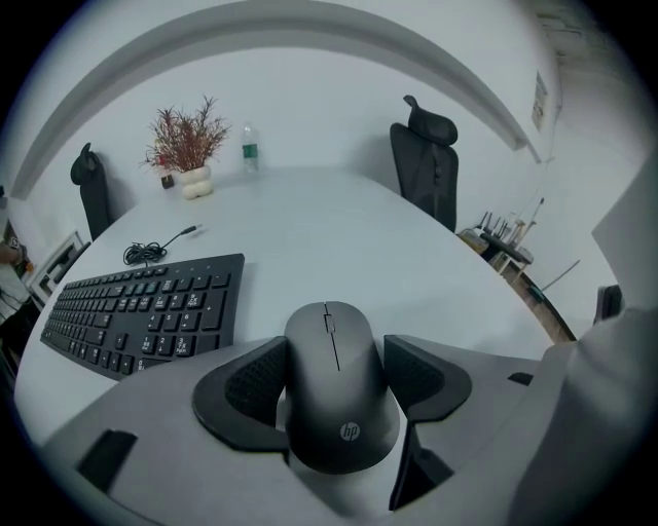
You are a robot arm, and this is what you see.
Input: Between the surface at x=352, y=284 and the surface at x=470, y=250, what's closest to the camera?
Output: the surface at x=352, y=284
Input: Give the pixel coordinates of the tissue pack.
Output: I don't see the tissue pack anywhere in the frame.
Input: Where in the image can you see the mouse?
Output: x=340, y=383
Input: Where along the depth axis is the surface at x=370, y=282, counting from the camera?
Output: The depth is 16.0 centimetres.
